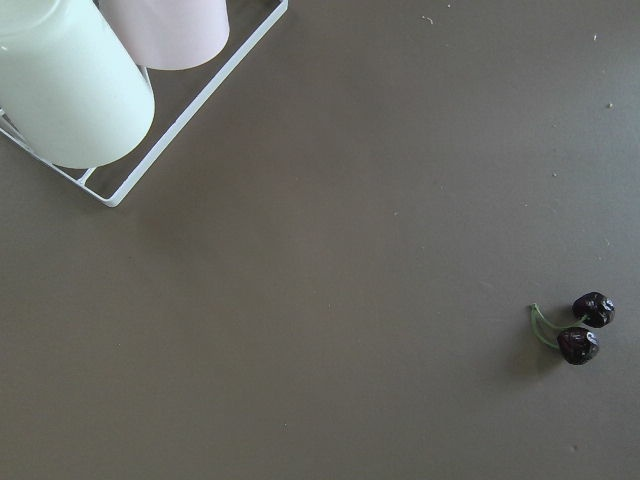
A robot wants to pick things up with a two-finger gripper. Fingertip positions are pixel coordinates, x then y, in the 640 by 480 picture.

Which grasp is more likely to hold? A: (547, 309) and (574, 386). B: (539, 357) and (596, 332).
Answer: A

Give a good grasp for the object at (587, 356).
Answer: [[554, 313], [584, 376]]

